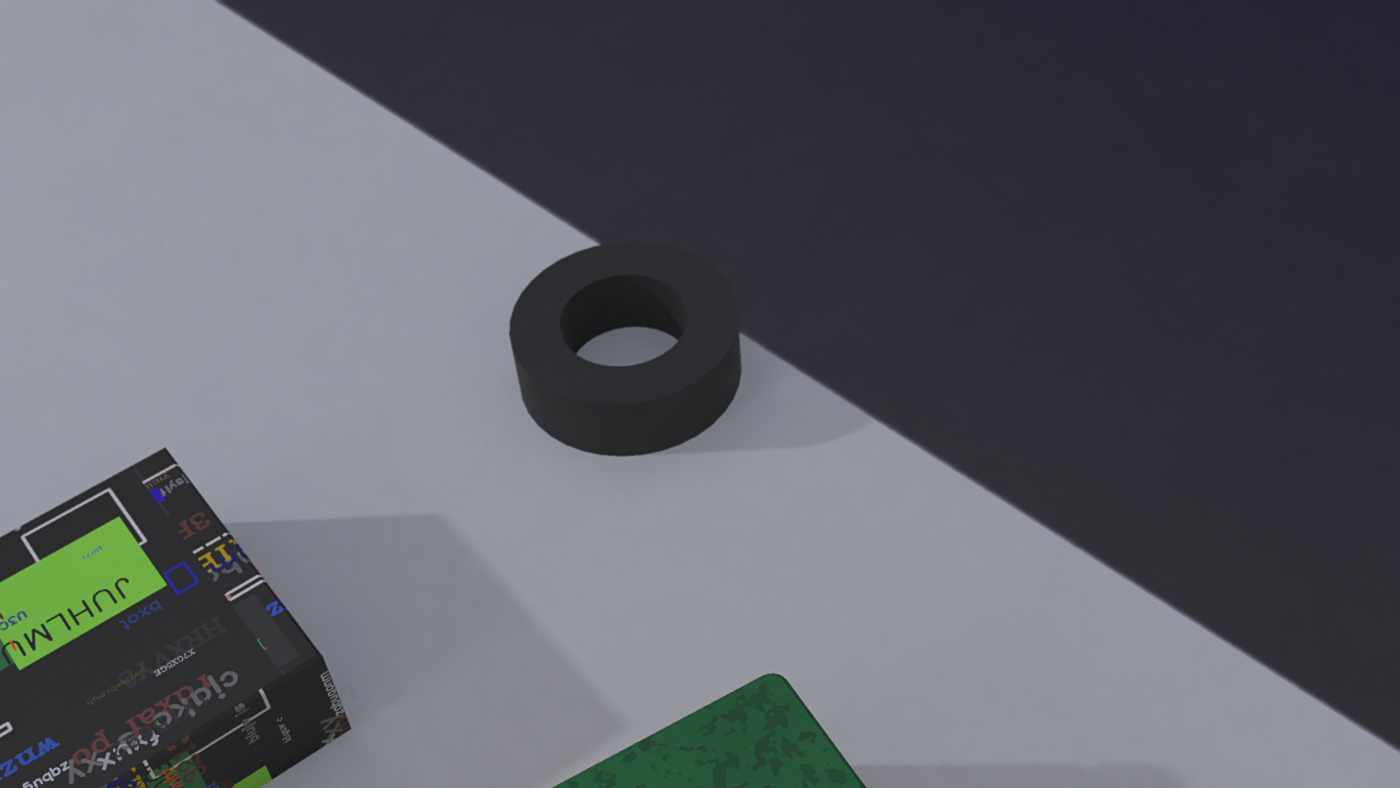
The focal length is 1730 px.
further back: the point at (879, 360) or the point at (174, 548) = the point at (879, 360)
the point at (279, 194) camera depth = 50.0 centimetres
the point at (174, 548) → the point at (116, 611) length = 1.9 centimetres
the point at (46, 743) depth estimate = 34.5 centimetres
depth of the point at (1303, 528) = 143.7 centimetres
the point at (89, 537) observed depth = 38.0 centimetres
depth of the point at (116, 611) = 36.6 centimetres
